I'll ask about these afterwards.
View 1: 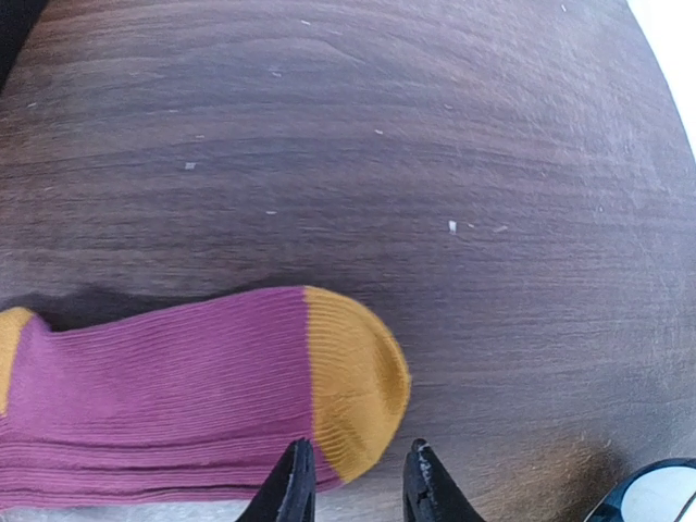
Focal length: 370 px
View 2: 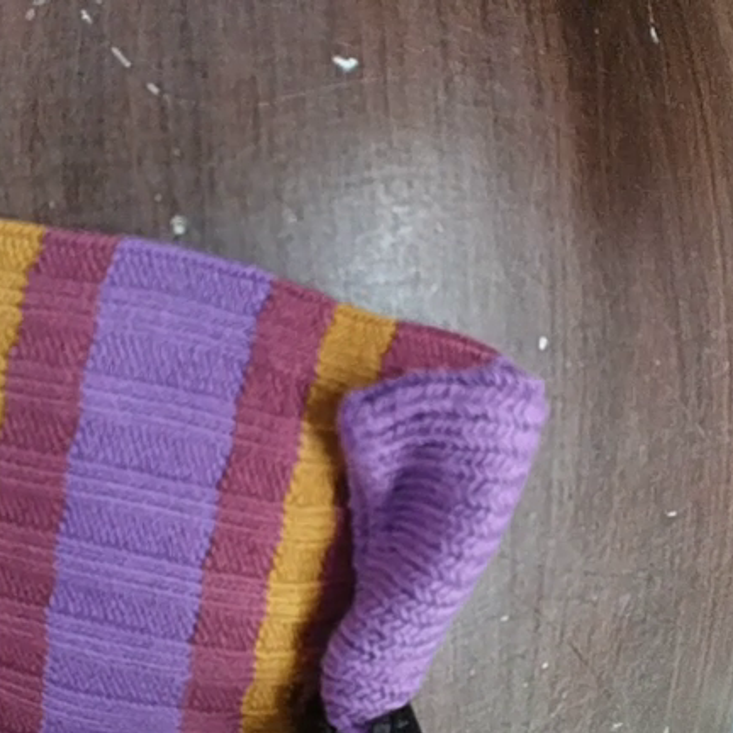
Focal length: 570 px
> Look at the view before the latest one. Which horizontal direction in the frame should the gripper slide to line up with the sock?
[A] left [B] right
[A]
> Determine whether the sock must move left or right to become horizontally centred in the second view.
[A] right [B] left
[A]
